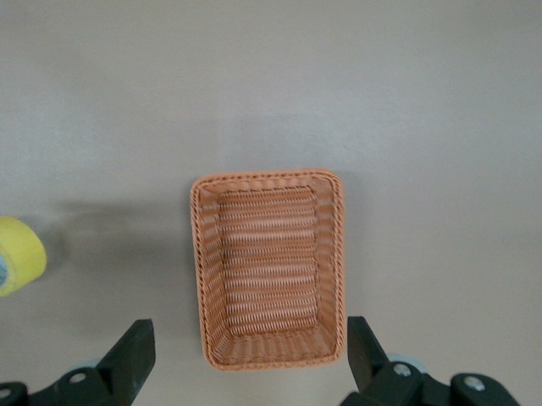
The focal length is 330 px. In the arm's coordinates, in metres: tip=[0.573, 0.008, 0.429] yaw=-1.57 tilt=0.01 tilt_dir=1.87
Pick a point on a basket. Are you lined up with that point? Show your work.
Basket: pixel (268, 228)
Going straight down, the gripper lands at: (267, 209)
Offset right in the picture ~ 0.001 m
Offset up in the picture ~ -0.034 m
Picture right, in the arm's axes = (cos(yaw), sin(yaw)) = (cos(-1.57), sin(-1.57)) = (0.001, -1.000)
Picture up, in the arm's axes = (-sin(yaw), cos(yaw)) = (1.000, 0.001)
Move = offset right * picture right + offset up * picture up = 0.001 * (0.001, -1.000) + (-0.034) * (1.000, 0.001) = (-0.034, -0.001) m
Goal = tip + move = (0.573, 0.008) + (-0.034, -0.001) = (0.539, 0.007) m
Distance to move = sqrt((-0.034)**2 + (-0.001)**2) = 0.034 m
Lined up (within 0.02 m)? 0.034 >= 0.02, so no
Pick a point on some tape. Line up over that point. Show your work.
Tape: pixel (23, 258)
Going straight down, the gripper lands at: (267, 209)
Offset right in the picture ~ -0.342 m
Offset up in the picture ~ -0.048 m
Picture right, in the arm's axes = (cos(yaw), sin(yaw)) = (cos(-1.57), sin(-1.57)) = (0.001, -1.000)
Picture up, in the arm's axes = (-sin(yaw), cos(yaw)) = (1.000, 0.001)
Move = offset right * picture right + offset up * picture up = -0.342 * (0.001, -1.000) + (-0.048) * (1.000, 0.001) = (-0.048, 0.342) m
Goal = tip + move = (0.573, 0.008) + (-0.048, 0.342) = (0.525, 0.350) m
Distance to move = sqrt((-0.048)**2 + 0.342**2) = 0.345 m
Lined up already (within 0.02 m)? 0.345 >= 0.02, so no
